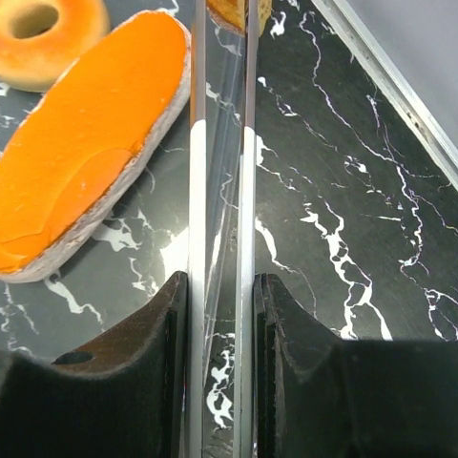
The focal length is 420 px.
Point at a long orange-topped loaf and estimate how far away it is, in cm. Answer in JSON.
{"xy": [83, 143], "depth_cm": 26.0}
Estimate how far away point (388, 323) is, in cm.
31.0
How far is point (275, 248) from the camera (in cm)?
31.0
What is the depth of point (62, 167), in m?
0.257
